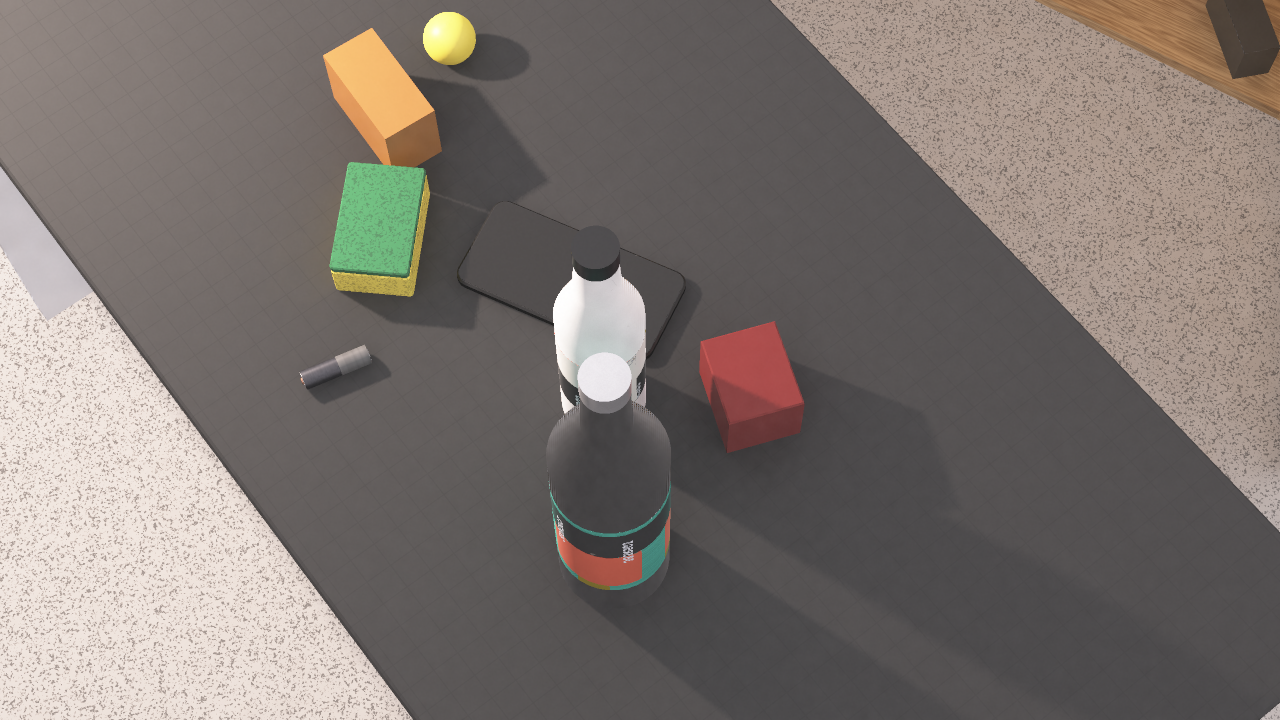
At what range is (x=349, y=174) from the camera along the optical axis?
5.026ft

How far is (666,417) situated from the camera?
4.891ft

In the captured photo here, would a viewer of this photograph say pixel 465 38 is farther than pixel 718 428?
Yes

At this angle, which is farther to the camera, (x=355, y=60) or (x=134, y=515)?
(x=134, y=515)

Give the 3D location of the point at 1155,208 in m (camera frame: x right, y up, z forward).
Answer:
(0.584, 0.172, 2.392)

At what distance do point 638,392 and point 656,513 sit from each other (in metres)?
0.162

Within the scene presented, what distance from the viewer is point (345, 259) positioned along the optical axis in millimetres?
1503

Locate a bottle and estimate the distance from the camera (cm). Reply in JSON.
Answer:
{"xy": [598, 315], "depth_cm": 133.3}

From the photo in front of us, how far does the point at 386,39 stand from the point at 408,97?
10.9 centimetres

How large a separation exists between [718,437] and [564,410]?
11.0 centimetres

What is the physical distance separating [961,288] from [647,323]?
230 millimetres

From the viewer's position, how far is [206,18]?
1.632 meters

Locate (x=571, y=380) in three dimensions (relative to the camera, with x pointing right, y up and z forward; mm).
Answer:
(-46, -14, 1413)

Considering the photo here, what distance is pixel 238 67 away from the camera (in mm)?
1613

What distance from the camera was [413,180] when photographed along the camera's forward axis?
5.018 feet

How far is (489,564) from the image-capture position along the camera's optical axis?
144.6 centimetres

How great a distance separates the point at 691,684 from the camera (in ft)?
4.627
